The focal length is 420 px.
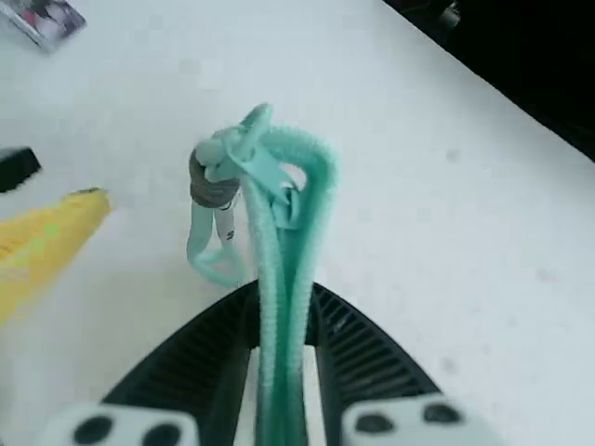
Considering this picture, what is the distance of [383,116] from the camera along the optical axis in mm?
404

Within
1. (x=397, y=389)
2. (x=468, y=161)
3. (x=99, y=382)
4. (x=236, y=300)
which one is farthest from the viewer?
(x=468, y=161)

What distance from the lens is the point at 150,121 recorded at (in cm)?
36.7

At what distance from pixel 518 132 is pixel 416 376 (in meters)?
0.398

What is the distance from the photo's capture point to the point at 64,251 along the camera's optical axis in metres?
0.162

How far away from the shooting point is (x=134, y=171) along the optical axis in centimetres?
35.0

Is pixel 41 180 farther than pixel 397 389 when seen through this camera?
Yes

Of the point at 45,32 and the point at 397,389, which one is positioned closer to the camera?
the point at 397,389

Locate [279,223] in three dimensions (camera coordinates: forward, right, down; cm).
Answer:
(12.1, -0.8, 0.0)

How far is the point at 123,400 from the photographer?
8.1 centimetres

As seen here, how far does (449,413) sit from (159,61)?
39.8cm

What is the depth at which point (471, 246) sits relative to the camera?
14.45 inches

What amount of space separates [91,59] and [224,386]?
1.264ft

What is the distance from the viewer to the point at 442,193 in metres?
0.382

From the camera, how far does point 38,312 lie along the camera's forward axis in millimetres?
301

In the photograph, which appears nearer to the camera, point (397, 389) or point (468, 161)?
point (397, 389)

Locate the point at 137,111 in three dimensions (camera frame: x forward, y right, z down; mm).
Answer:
(369, -149, -99)

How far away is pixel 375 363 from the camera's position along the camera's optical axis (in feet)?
0.308

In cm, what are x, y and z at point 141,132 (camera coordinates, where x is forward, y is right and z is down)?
(36.3, -14.3, -7.8)

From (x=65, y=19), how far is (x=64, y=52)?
0.030 metres

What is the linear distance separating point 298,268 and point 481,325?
27.5 cm

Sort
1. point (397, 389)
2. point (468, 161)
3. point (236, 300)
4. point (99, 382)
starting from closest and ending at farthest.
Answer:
point (397, 389) < point (236, 300) < point (99, 382) < point (468, 161)

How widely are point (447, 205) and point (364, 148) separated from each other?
91mm
